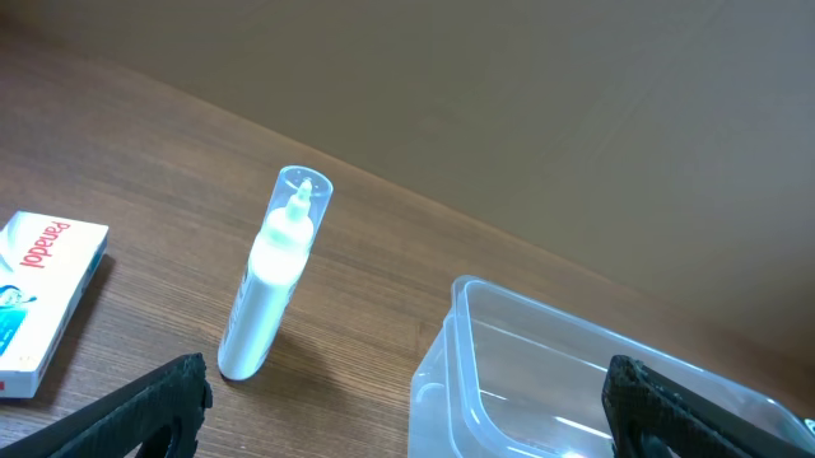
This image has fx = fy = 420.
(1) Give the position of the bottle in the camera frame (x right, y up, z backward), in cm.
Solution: -5.8, 1.8, -22.1
